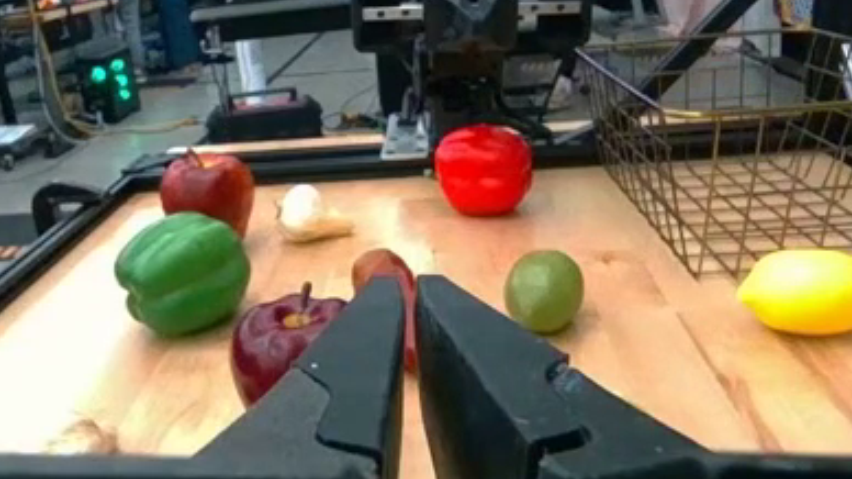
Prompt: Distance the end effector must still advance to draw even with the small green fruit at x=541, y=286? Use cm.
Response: 29.8 centimetres

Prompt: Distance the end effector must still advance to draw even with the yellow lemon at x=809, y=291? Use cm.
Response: 26.6 centimetres

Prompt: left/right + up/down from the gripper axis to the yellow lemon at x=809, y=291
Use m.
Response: 0.256 metres to the right, 0.134 metres down

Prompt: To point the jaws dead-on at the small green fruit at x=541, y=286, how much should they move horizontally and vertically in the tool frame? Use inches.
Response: 4.4 inches to the right, 5.8 inches down

